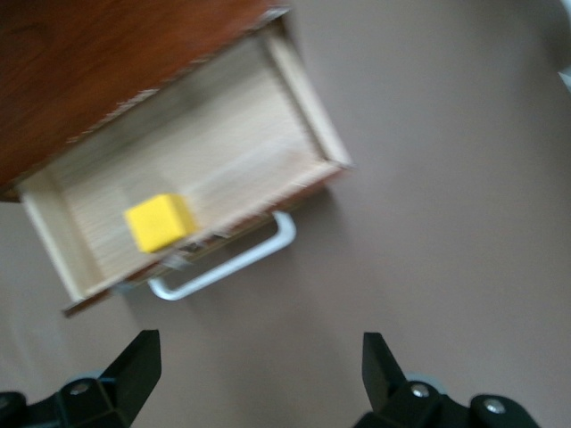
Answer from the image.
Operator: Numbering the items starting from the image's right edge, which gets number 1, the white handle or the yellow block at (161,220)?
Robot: the white handle
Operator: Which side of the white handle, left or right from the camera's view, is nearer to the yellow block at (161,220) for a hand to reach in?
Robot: left
